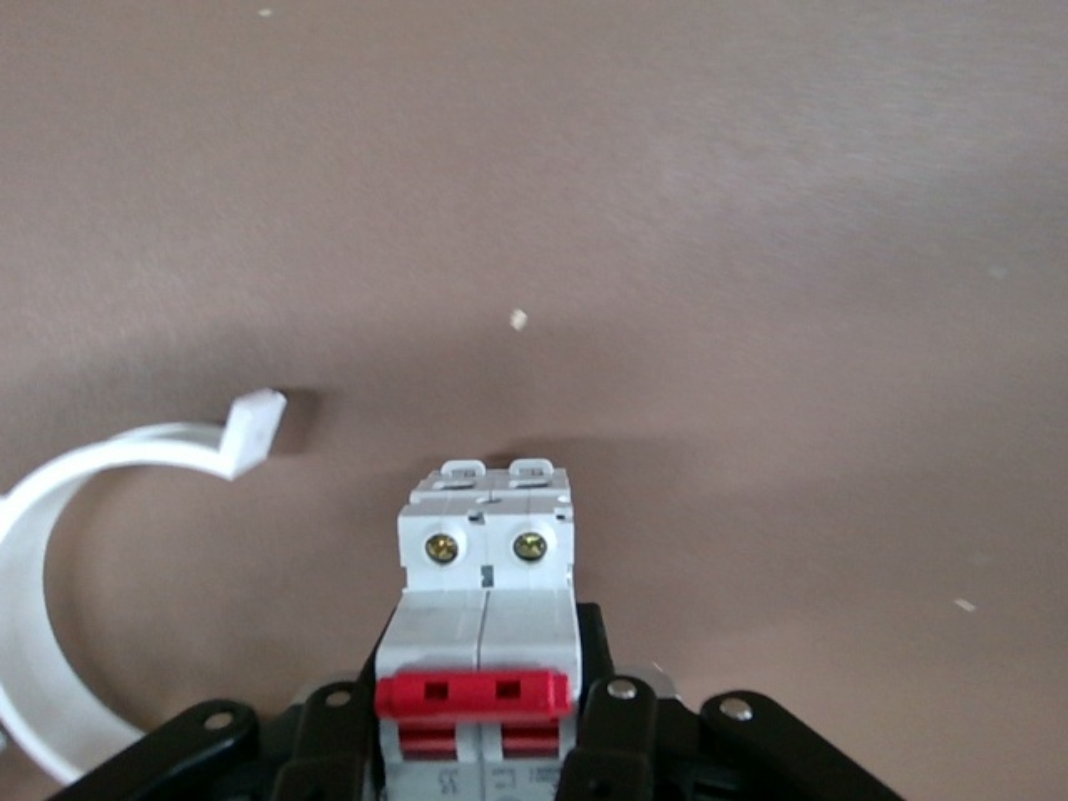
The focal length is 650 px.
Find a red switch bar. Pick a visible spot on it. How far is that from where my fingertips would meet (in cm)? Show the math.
Where the fingertips would meet: at (495, 638), depth: about 16.4 cm
Red switch bar: at (488, 691), depth: about 10.6 cm
Forward = object depth - fingertip depth = 10.6 - 16.4 = -5.8 cm
Right of the fingertips: about 0.3 cm
Down from the fingertips: about -1.2 cm
Total distance = sqrt(forward^2 + right^2 + down^2) = sqrt((-5.8)^2 + 0.3^2 + (-1.2)^2) = 5.9 cm
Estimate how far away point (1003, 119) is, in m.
0.17
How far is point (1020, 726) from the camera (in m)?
0.20
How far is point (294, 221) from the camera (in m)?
0.18
